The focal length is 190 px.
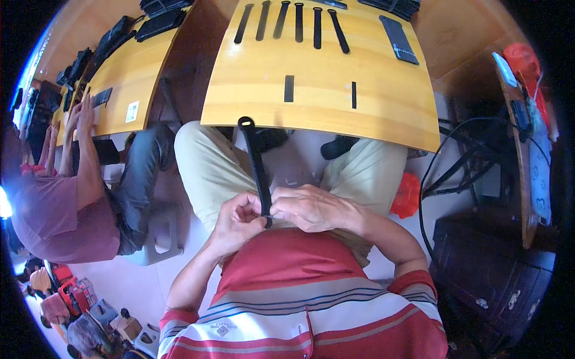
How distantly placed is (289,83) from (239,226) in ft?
1.004

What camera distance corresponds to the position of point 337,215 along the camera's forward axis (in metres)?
0.296

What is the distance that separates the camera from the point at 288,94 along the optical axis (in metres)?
0.359

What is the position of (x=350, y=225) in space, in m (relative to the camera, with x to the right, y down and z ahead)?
(0.119, 0.075, 0.303)

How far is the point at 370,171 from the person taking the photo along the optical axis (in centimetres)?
40.2

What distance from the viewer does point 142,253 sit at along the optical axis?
0.568 m

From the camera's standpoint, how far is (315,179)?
2.886 ft

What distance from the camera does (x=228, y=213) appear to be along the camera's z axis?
29.4 cm

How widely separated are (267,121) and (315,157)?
0.546 metres

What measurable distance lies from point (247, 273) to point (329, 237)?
181 mm

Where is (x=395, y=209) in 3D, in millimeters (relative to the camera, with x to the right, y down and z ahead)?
(613, 147, 868)

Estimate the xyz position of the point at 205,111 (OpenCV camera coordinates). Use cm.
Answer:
(-17.1, -15.7, 36.1)

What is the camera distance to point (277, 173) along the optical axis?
0.862 meters

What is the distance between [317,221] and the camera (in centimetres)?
28.9

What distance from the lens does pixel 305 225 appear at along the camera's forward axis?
29.7 centimetres
